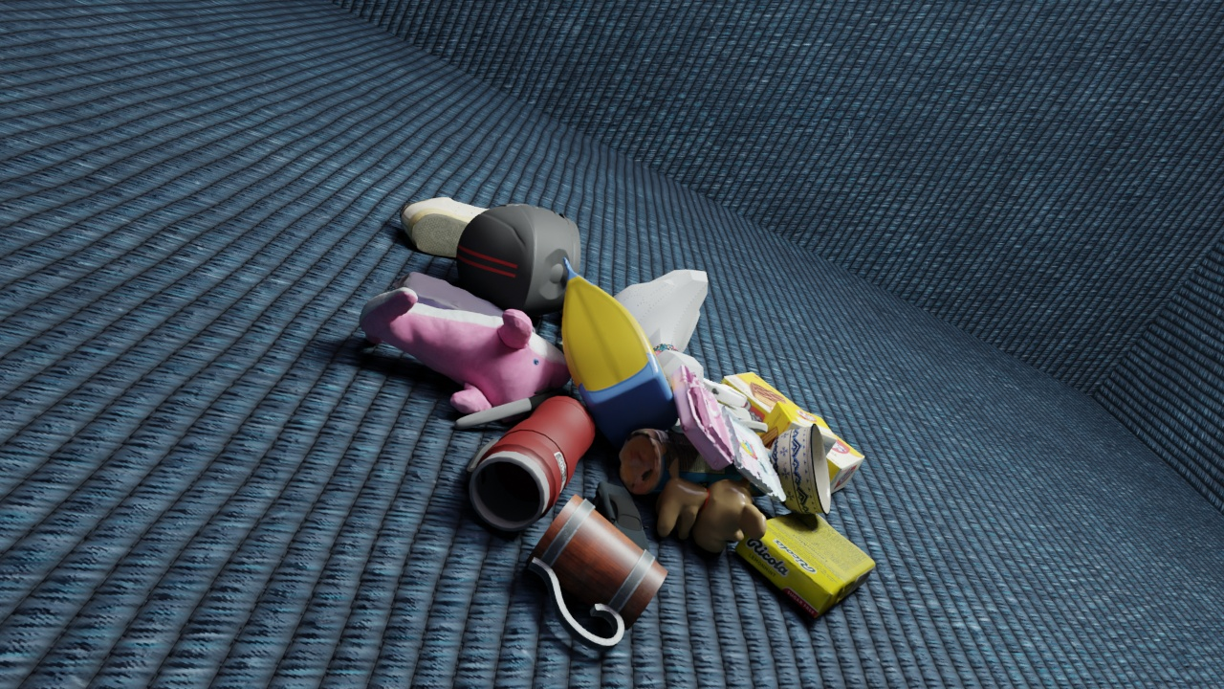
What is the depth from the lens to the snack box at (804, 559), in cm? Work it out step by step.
Opposite edges: (767, 519), (853, 591)
True size across the view ≈ 13.6 cm
Size in the image = sqrt((853 - 767)^2 + (591 - 519)^2) = 112 px
Focal length ≈ 880 px
Distance from the camera = focal length * true size / size in the image = 880 * 13.6 / 112 = 106.9 cm
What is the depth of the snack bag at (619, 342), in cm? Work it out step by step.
Opposite edges: (565, 259), (642, 428)
True size across the view ≈ 23.2 cm
Size in the image = sqrt((642 - 565)^2 + (428 - 259)^2) = 186 px
Distance from the camera = focal length * true size / size in the image = 880 * 23.2 / 186 = 109.8 cm
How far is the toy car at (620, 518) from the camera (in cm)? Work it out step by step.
Opposite edges: (596, 491), (649, 542)
True size across the view ≈ 7.9 cm
Size in the image = sqrt((649 - 596)^2 + (542 - 491)^2) = 74 px
Distance from the camera = focal length * true size / size in the image = 880 * 7.9 / 74 = 93.9 cm
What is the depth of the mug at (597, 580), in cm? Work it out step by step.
Opposite edges: (542, 536), (638, 617)
True size across the view ≈ 11.5 cm
Size in the image = sqrt((638 - 542)^2 + (617 - 536)^2) = 126 px
Distance from the camera = focal length * true size / size in the image = 880 * 11.5 / 126 = 80.3 cm
